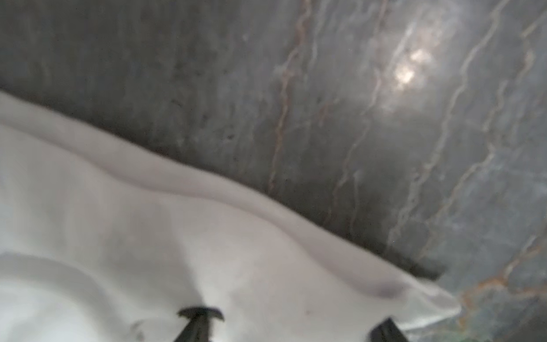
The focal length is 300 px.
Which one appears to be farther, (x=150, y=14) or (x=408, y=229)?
(x=408, y=229)

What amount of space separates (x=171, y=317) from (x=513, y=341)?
11.3 cm

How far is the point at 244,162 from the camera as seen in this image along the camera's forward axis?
2.70 inches

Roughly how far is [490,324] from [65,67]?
0.438 ft

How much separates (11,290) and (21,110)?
5.2 centimetres

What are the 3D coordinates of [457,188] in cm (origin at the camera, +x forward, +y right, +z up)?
(6.9, 4.4, -0.4)

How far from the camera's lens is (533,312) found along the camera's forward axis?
0.090 meters

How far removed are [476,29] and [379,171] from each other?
1.25 inches

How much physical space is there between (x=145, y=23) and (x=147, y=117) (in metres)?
0.018

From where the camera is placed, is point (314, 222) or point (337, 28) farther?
point (314, 222)

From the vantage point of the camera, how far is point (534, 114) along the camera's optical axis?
0.058m

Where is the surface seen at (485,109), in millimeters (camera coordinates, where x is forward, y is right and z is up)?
(58, 44, 12)

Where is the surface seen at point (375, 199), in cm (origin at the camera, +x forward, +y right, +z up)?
(7.2, 2.5, -0.7)

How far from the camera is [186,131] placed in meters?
0.065

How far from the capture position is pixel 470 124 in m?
0.060

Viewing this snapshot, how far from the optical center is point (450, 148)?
0.063 metres

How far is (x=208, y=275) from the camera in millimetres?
81

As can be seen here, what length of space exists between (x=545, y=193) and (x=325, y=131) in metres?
0.056

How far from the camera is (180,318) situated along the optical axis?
0.293 ft

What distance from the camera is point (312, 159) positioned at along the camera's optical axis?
0.220 ft
